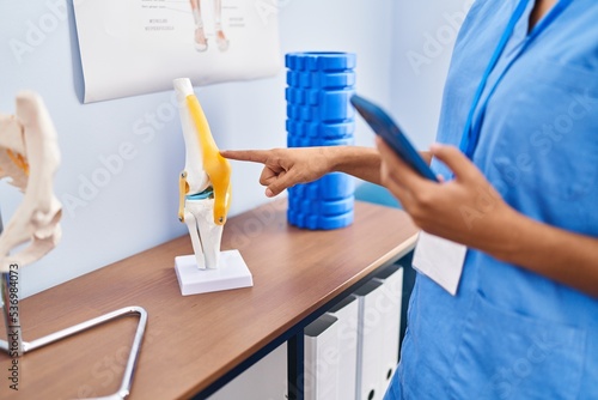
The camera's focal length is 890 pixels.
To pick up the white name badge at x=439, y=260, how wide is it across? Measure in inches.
3.3
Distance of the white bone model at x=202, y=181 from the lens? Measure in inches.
55.2
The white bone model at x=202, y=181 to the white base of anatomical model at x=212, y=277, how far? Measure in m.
0.153
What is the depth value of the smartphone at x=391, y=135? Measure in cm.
101.4
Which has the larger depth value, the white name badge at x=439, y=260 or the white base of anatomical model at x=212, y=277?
white base of anatomical model
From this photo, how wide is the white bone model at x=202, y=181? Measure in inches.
3.0
